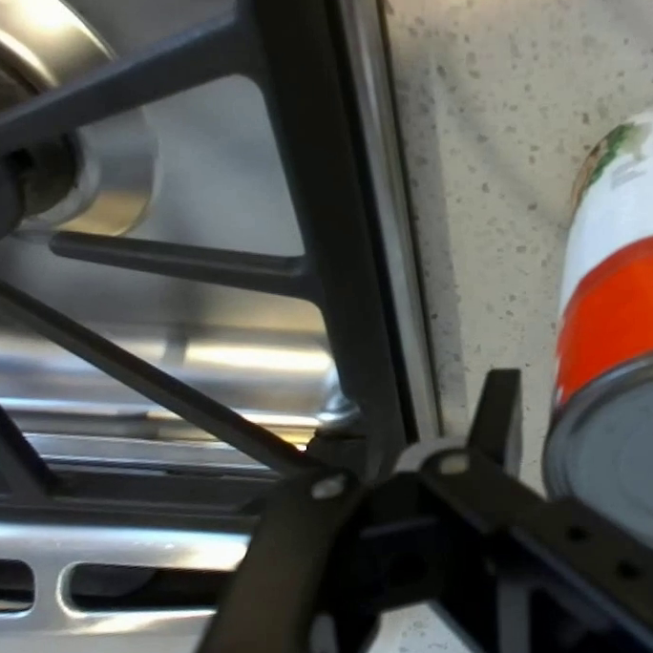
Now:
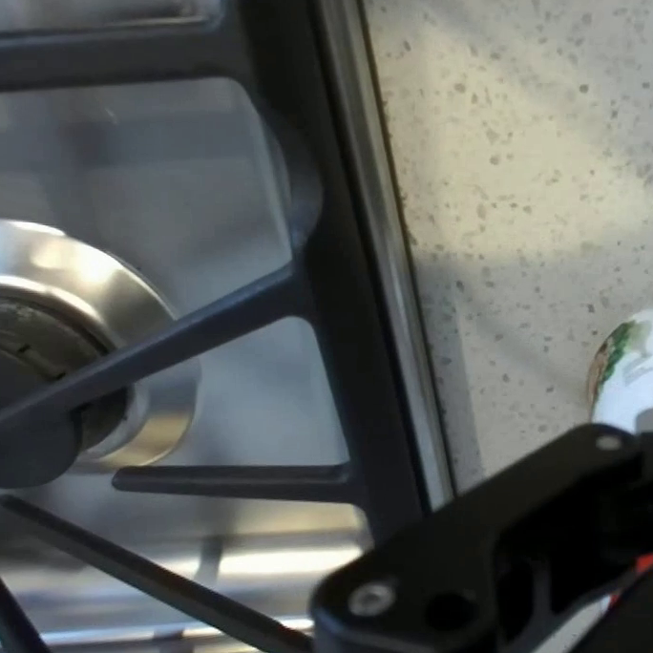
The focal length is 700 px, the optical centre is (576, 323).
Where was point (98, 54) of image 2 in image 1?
out of view
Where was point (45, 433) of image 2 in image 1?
out of view
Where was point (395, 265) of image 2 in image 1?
[365, 33]
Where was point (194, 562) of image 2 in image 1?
[159, 348]
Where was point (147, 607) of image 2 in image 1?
[110, 384]
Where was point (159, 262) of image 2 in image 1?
[103, 5]
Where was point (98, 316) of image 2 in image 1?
[38, 63]
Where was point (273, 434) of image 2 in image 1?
[238, 224]
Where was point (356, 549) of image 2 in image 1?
[323, 354]
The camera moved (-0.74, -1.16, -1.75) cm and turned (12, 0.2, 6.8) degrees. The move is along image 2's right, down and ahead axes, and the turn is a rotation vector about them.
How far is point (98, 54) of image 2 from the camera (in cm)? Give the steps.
In image 1: out of view, so can't triangulate
Estimated depth ≈ 15.8 cm
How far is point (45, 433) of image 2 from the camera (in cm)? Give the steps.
In image 1: out of view, so can't triangulate
Estimated depth ≈ 24.5 cm
